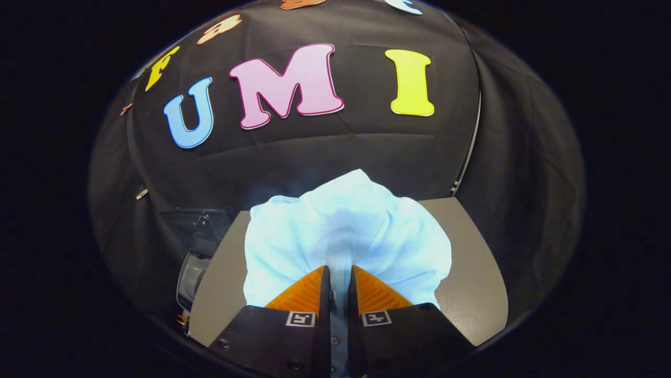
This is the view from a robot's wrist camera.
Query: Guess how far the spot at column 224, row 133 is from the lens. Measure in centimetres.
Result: About 48 cm.
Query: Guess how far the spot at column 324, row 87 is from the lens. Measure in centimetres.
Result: About 42 cm.
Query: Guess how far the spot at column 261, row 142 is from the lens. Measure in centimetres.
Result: About 52 cm.
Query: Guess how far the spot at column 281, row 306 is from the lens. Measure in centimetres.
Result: About 8 cm.
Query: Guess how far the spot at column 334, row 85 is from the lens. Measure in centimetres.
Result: About 41 cm.
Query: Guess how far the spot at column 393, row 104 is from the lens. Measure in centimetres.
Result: About 45 cm.
